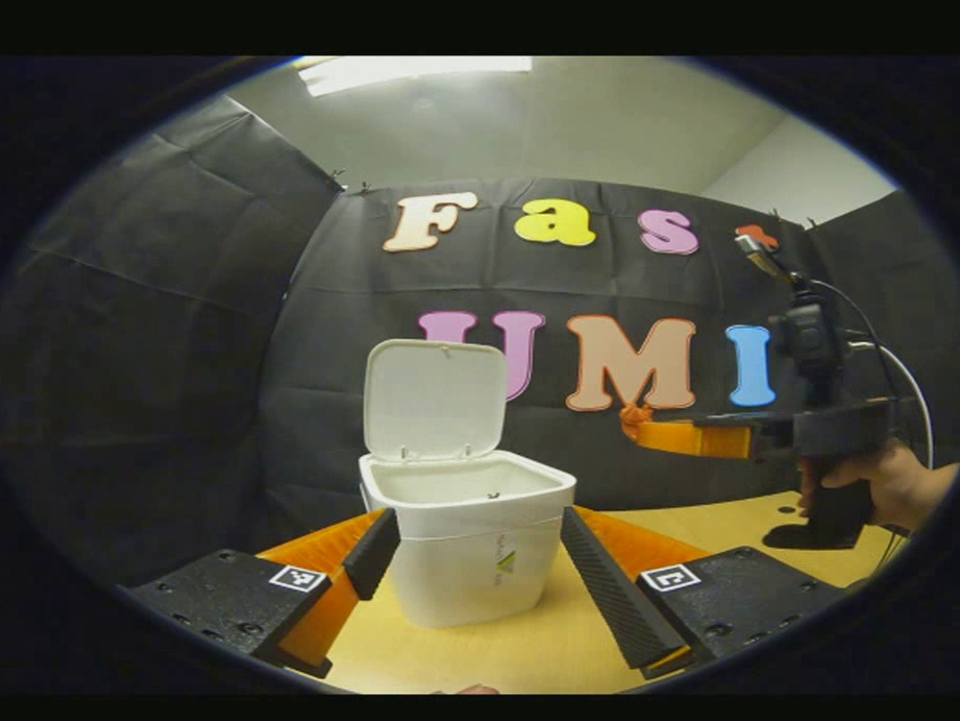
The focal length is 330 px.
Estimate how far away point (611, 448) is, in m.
0.763
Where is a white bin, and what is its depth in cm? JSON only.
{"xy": [426, 476], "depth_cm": 42.0}
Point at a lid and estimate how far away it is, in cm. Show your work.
Location: (436, 382)
Opposite edges: (364, 399), (506, 399)
Apparent size = 506 − 364 = 142 px
Real size ≈ 19.6 cm
Depth = focal length × real size ÷ apparent size = 330 × 19.6 ÷ 142 = 45.5 cm
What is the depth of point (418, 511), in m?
0.245
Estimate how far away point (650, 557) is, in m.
0.083
